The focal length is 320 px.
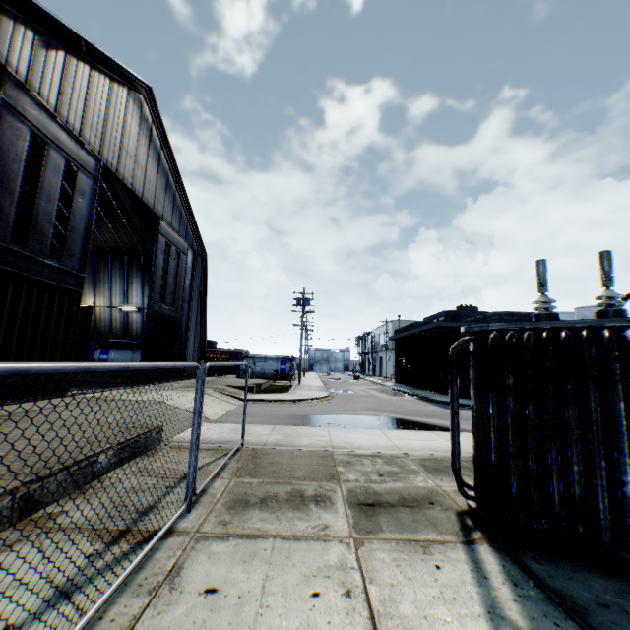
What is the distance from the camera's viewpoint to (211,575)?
332cm

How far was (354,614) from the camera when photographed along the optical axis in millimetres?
2869

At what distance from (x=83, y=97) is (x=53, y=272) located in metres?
7.69

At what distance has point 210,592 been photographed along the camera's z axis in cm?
308

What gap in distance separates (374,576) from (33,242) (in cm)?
1413

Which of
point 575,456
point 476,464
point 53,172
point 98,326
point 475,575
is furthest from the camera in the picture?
point 98,326

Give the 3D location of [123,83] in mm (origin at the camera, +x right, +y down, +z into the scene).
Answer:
(-9625, -11654, 15836)

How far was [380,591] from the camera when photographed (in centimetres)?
318

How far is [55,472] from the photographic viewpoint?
4.77 metres

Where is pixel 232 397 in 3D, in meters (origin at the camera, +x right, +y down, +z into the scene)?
(-4.86, 4.86, 18.64)

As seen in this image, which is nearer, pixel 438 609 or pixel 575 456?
pixel 438 609

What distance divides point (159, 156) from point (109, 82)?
16.8 ft

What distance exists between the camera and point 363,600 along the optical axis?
304 centimetres

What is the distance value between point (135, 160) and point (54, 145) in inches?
233

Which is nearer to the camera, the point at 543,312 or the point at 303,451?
the point at 543,312

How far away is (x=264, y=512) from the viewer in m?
4.74

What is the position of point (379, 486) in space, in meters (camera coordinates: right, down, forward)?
(1.21, 3.23, 5.92)

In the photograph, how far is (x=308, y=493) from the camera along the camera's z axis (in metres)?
5.48

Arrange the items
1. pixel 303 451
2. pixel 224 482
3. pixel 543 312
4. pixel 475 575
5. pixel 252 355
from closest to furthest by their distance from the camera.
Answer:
pixel 475 575
pixel 543 312
pixel 224 482
pixel 303 451
pixel 252 355

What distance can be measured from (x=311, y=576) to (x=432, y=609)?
1.21 meters

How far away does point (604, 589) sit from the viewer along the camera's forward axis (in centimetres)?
334

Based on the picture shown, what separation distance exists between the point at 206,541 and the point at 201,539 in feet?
0.27

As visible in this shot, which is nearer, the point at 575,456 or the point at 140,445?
the point at 575,456
